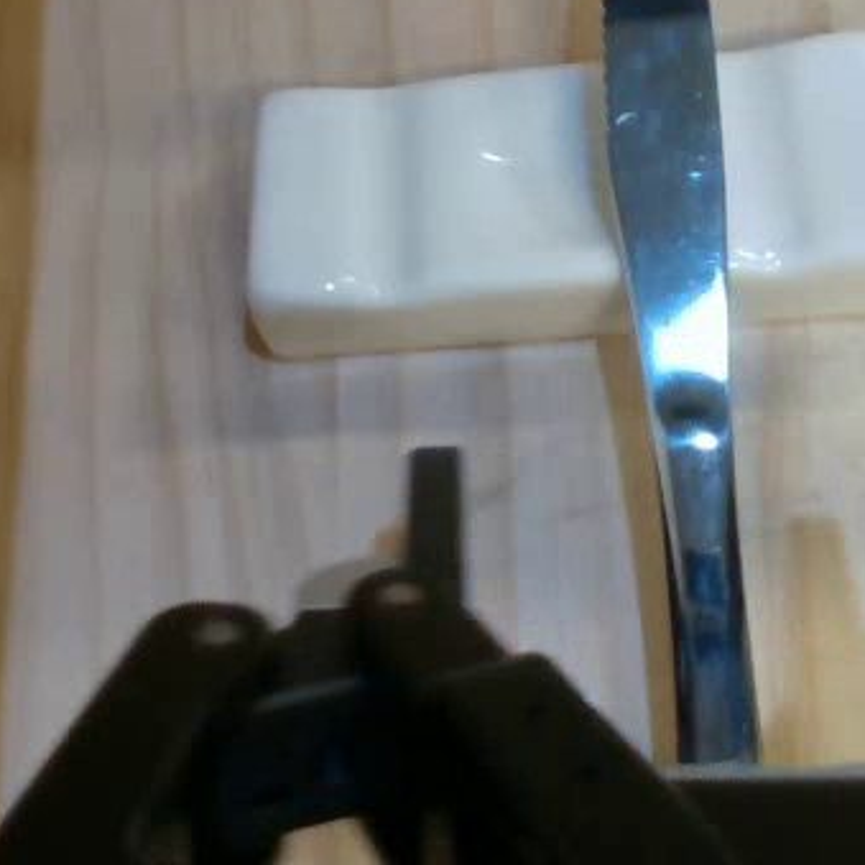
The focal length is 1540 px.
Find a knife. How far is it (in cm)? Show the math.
Pixel: (664, 149)
Opposite edges: (621, 244), (726, 237)
Apparent size = sqrt((726 - 621)**2 + (244 - 237)**2) = 105 px
Physical size ~ 1.6 cm
Depth = focal length * physical size / apparent size = 1540 * 1.6 / 105 = 23.5 cm
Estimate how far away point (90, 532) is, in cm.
25.6
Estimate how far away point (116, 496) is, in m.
0.257
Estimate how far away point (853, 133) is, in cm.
24.0
